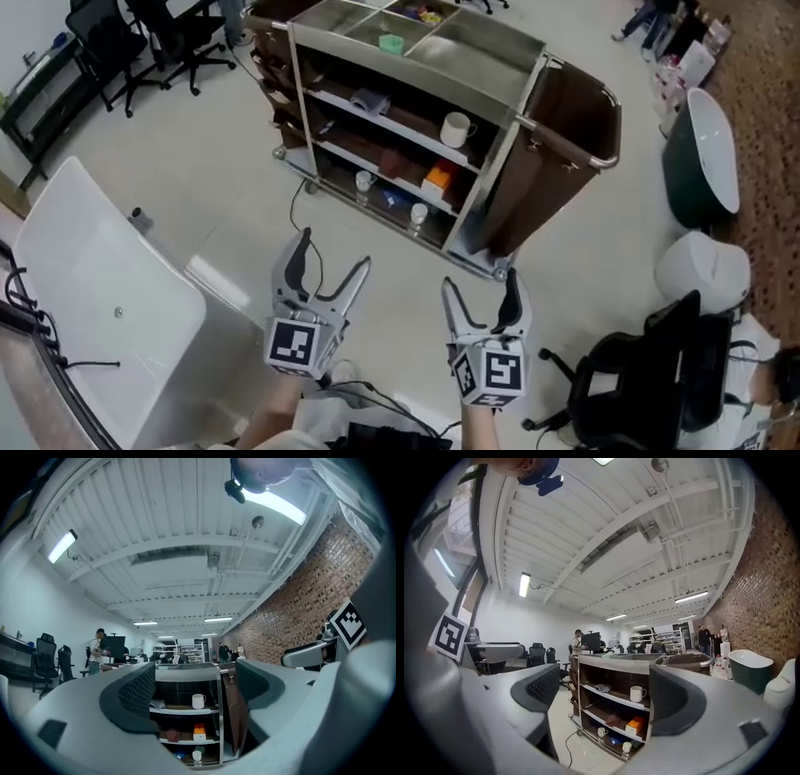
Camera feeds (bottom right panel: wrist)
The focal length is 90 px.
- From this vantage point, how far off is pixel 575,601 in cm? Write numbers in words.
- Three hundred seventy-six centimetres
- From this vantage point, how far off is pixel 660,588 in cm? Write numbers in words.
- Two hundred ninety-one centimetres
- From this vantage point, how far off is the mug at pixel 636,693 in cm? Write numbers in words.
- Fifty centimetres
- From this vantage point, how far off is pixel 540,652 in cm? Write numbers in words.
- Two hundred fifty-nine centimetres
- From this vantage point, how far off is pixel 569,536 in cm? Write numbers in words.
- One hundred thirty centimetres
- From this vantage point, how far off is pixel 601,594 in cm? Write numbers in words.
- Three hundred thirty-two centimetres
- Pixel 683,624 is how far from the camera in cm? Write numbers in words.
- Four hundred twenty-eight centimetres
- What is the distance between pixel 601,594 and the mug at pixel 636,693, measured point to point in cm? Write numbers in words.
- Three hundred thirteen centimetres
